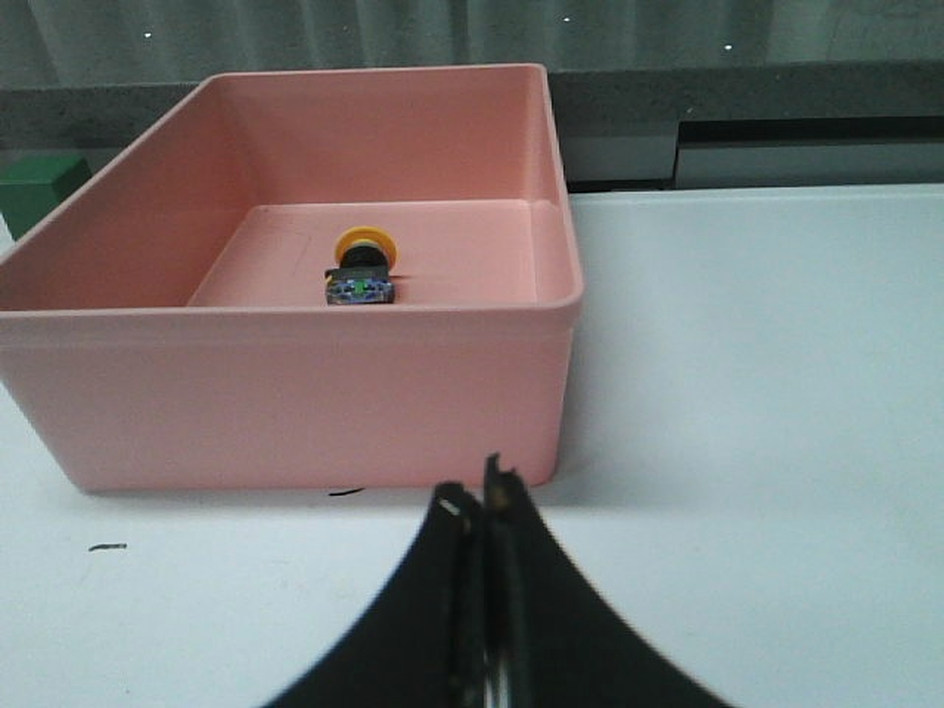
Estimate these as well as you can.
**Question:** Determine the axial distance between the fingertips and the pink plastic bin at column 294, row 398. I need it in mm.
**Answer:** 162 mm forward.

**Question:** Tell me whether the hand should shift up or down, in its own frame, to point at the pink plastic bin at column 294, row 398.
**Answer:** Move down.

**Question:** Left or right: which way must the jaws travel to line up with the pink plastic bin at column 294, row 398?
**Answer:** Pretty sure it's left.

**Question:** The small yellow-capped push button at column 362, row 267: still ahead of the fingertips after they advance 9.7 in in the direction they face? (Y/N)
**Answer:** Y.

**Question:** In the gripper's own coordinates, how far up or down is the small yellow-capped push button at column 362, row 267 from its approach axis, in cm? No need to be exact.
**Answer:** Shift 4 cm down.

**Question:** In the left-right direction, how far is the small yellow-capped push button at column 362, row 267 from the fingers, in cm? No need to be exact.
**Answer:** Around 7 cm to the left.

